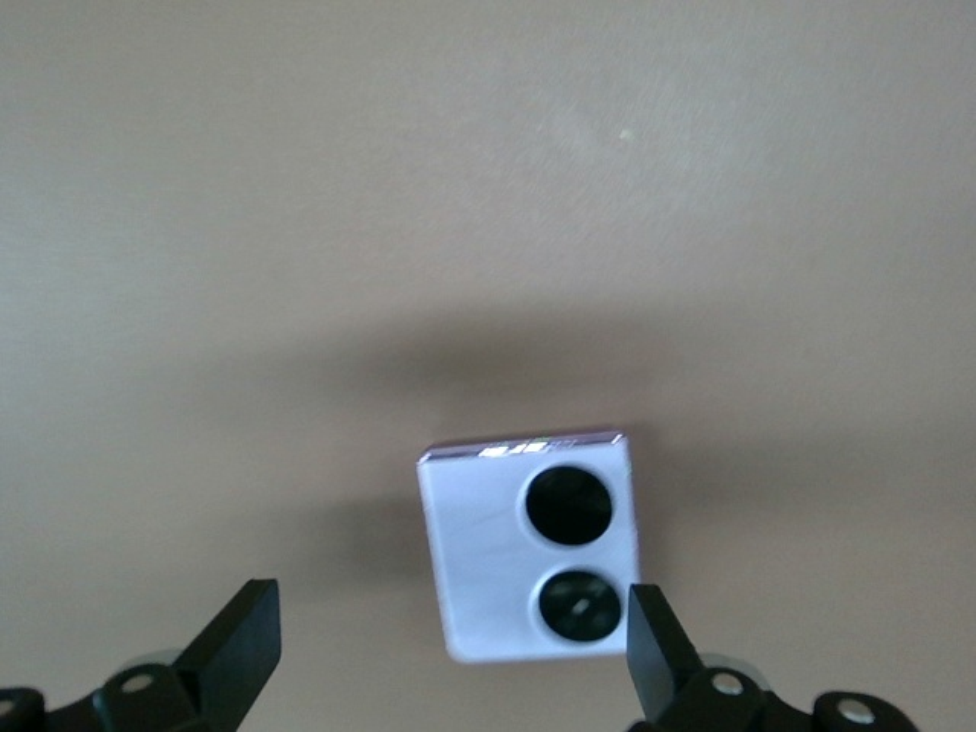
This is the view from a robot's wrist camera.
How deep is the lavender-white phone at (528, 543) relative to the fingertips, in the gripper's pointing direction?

4.7 centimeters.

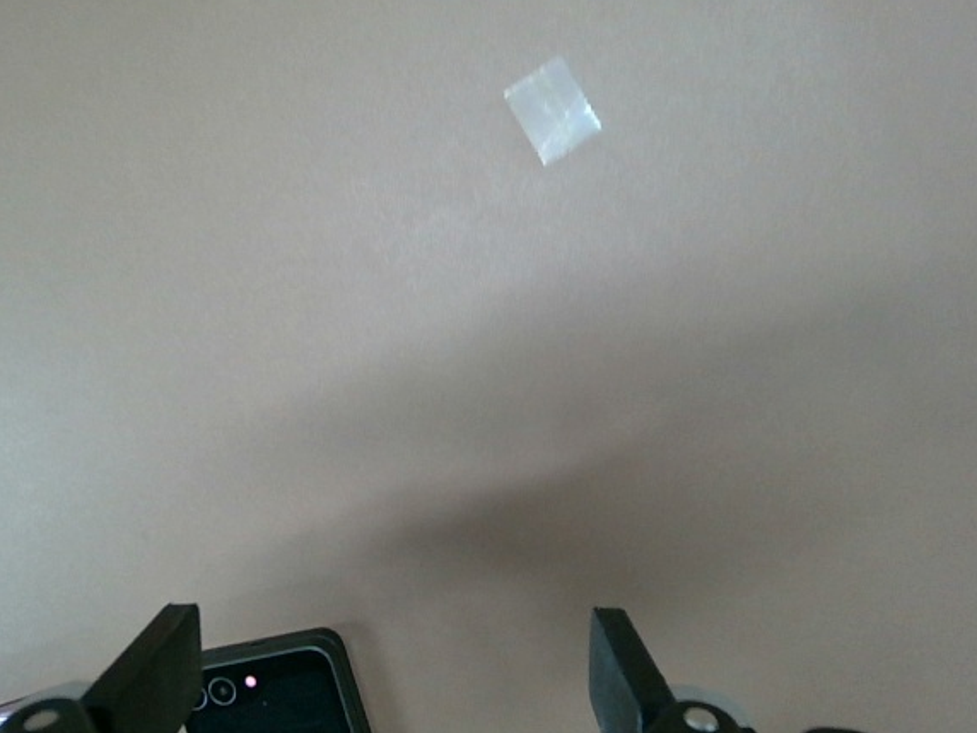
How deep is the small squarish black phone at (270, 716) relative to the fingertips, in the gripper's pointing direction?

9.8 centimeters.

